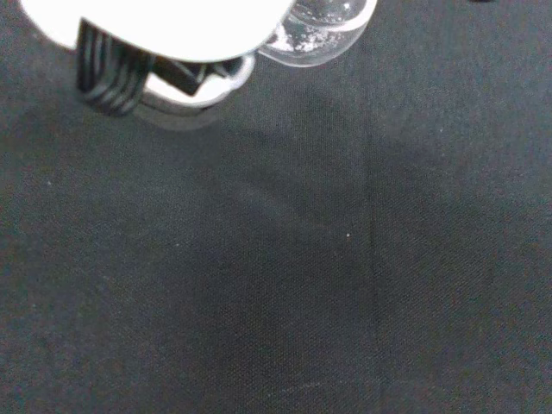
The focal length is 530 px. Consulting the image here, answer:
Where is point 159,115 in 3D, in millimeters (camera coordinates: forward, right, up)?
(165, -37, 29)

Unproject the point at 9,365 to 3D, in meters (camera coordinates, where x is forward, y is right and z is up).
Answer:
(0.130, -0.066, -0.039)

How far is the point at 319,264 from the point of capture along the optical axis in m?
0.161

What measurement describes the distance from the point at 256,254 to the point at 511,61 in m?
0.136

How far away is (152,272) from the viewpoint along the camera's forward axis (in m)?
0.147

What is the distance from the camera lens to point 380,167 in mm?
180

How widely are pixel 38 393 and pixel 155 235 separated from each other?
4.9cm

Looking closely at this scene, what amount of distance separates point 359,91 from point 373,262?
0.063 m

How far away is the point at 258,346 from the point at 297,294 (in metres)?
0.019

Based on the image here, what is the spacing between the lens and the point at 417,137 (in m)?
0.188

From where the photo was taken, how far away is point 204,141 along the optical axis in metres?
0.167

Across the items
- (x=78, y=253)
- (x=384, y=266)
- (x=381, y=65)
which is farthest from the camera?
(x=381, y=65)

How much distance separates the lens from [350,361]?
152 millimetres

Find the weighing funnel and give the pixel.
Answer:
[321,35]

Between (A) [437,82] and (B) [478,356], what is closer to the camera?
(B) [478,356]

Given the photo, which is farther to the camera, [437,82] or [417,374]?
[437,82]

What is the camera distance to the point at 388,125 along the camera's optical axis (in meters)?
0.187

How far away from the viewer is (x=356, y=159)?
17.8 centimetres
